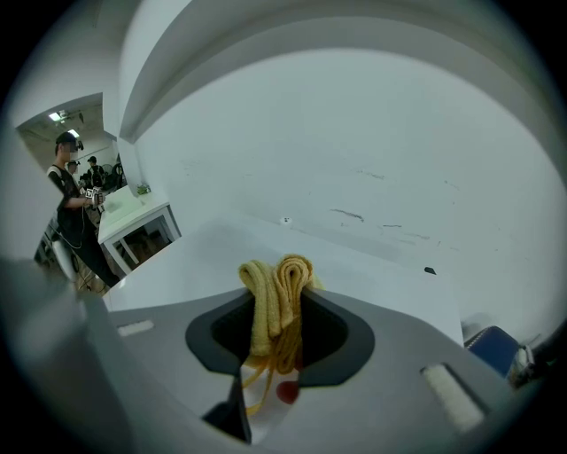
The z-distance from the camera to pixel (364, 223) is 27.7 cm.
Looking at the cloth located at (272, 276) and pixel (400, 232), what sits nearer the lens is the cloth located at (272, 276).
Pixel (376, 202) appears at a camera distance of 24.5 cm.
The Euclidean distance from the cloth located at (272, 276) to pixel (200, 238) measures 17.8 cm.
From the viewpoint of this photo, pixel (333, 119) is 21.1 cm away.
